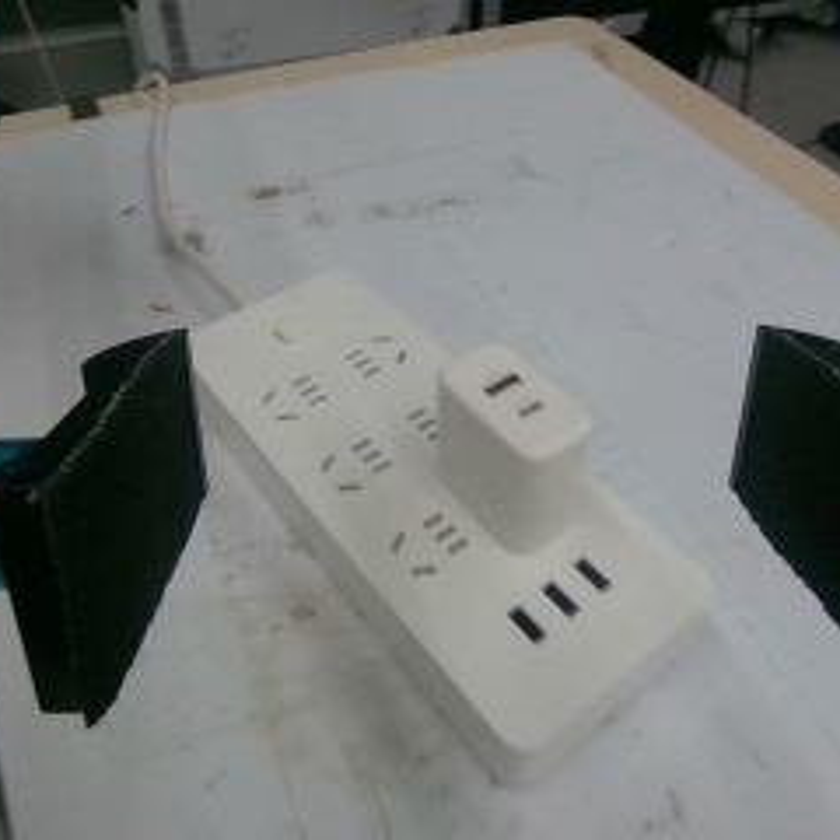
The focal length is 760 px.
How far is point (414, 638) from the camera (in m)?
0.23
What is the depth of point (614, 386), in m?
0.34
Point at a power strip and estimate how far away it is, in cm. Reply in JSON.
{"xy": [530, 628], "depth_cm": 22.7}
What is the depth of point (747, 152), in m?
0.49
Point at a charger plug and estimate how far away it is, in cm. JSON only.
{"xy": [516, 425], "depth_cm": 21.7}
